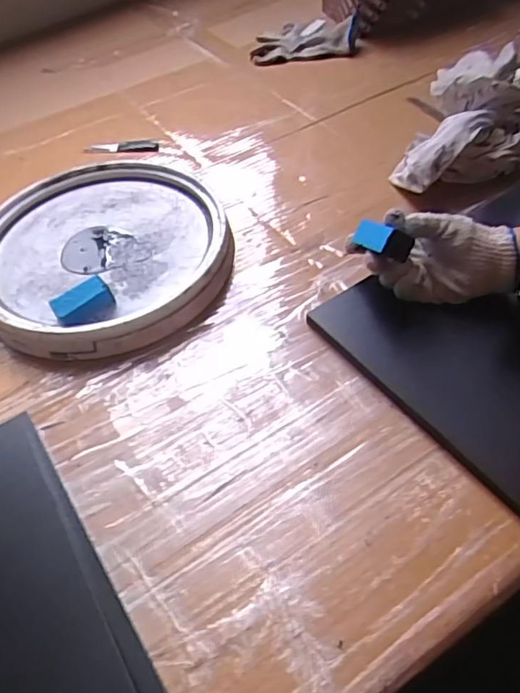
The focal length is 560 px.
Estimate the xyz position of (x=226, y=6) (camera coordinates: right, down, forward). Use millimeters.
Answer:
(-68, -684, 1162)

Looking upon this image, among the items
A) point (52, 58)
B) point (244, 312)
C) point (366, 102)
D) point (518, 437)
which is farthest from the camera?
point (52, 58)

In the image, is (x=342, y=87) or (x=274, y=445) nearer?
(x=274, y=445)

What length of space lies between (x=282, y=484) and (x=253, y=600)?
9.7 centimetres

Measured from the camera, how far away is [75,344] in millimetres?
572

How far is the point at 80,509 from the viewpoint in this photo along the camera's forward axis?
0.47 m

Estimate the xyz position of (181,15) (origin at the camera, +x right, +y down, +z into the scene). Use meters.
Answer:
(-0.156, -0.660, 1.152)

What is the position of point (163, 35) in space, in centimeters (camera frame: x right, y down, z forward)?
(-18.5, -59.6, 110.5)

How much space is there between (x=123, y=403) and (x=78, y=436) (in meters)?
0.05

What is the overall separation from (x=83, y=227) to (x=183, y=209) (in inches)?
4.90

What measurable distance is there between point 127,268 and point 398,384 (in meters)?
0.33

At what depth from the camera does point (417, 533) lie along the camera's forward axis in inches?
17.25

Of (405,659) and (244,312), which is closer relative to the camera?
(405,659)

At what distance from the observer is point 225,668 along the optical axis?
384 millimetres

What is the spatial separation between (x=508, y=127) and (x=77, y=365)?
1.993 feet

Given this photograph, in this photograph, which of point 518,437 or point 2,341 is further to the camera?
point 2,341

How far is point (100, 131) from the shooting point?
89.3 cm

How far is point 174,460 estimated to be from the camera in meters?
0.50

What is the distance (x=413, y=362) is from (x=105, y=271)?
0.35 metres

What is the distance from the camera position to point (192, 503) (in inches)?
18.44

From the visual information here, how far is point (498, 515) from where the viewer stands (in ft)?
1.46

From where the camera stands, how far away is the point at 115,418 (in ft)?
1.74

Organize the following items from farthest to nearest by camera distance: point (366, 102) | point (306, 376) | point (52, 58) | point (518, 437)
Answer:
point (52, 58) > point (366, 102) > point (306, 376) > point (518, 437)
